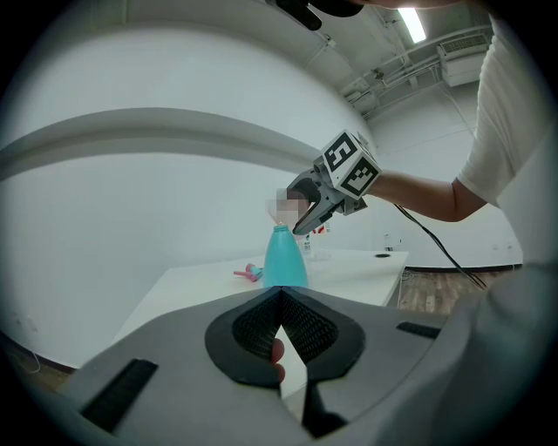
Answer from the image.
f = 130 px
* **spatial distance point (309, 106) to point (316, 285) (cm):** 142.3
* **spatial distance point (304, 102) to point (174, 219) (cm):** 136.6
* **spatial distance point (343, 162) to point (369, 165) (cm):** 3.8
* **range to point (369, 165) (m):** 0.161
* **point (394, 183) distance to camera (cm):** 20.9
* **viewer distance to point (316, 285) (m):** 0.281
